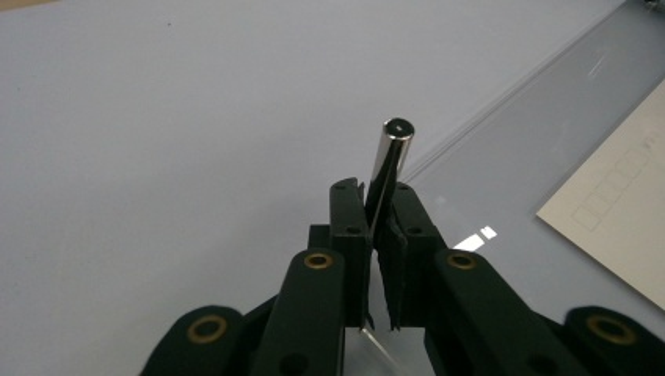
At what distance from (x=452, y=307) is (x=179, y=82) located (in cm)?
17.1

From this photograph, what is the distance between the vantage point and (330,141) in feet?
0.514

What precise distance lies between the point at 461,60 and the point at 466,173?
87 millimetres

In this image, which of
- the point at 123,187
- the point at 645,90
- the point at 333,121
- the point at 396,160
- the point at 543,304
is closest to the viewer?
the point at 396,160

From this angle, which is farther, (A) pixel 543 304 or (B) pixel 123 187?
(B) pixel 123 187

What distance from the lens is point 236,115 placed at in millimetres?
164

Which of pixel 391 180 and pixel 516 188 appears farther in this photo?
pixel 516 188

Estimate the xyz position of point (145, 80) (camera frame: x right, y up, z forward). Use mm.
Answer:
(-98, 56, 176)

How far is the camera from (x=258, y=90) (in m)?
0.176

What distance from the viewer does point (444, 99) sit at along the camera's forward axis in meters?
0.178

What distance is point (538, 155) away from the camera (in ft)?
0.518

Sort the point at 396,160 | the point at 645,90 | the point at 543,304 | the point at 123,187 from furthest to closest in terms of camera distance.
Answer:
the point at 645,90 > the point at 123,187 > the point at 543,304 > the point at 396,160

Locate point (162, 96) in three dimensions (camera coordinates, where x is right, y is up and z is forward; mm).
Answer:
(-85, 46, 170)

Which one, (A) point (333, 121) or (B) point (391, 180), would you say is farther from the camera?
(A) point (333, 121)

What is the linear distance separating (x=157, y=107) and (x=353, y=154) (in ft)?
0.323

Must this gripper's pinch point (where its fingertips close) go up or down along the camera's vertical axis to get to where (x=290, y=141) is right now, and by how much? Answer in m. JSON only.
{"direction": "up", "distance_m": 0.029}

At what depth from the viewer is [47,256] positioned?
0.119 m

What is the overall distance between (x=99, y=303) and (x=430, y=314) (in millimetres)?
105

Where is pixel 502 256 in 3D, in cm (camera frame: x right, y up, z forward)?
(6.3, -2.5, 12.7)

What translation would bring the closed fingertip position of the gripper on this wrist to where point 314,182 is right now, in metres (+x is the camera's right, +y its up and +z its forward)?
(-0.017, 0.010, 0.029)

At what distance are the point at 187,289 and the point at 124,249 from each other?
29 mm

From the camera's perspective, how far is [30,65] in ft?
0.588

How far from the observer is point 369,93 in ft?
0.584

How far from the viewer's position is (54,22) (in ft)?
0.664

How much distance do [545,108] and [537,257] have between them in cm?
9.1

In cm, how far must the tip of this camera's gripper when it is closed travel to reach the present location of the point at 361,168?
3.9

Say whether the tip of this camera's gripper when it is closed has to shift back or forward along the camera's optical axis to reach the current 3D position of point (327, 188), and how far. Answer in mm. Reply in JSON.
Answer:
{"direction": "forward", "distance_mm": 28}
